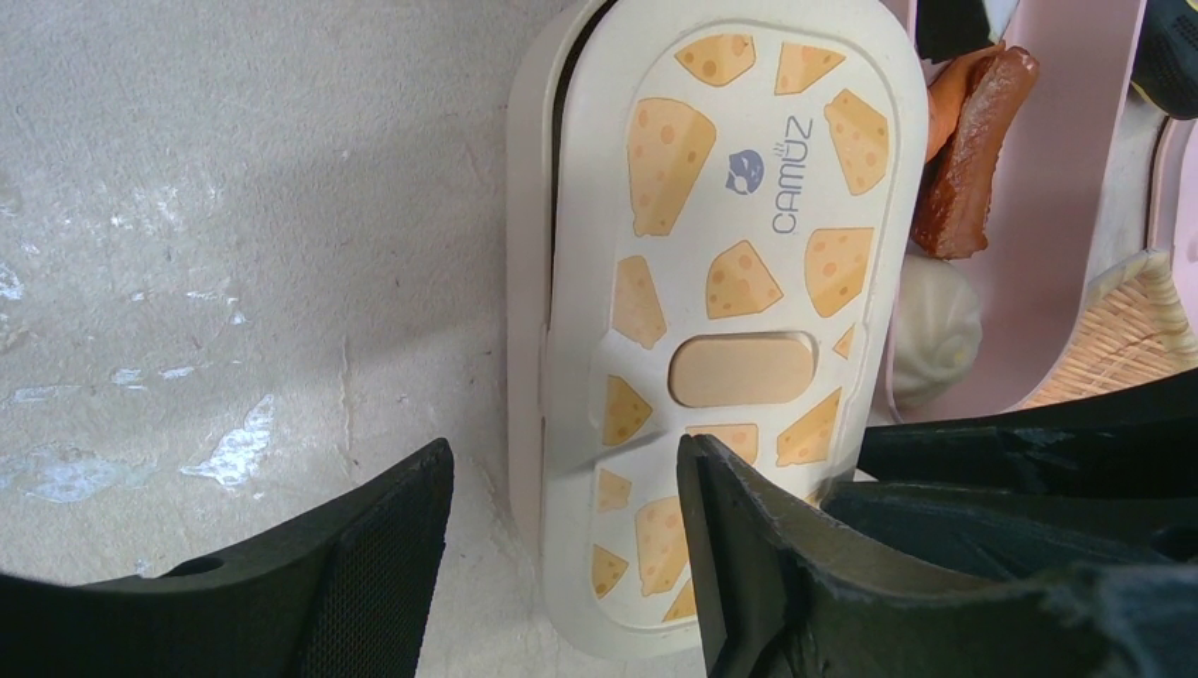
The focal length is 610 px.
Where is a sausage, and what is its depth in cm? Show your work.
Pixel: (958, 175)
Edges: (941, 257), (1003, 50)
Size in pixels = sqrt((1003 - 941)^2 + (257 - 50)^2) = 216 px
Real size ≈ 6.9 cm
Depth = focal length * real size / size in pixels = 610 * 6.9 / 216 = 19.5 cm
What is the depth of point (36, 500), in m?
0.154
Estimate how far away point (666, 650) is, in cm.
18.4
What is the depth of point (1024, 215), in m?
0.245
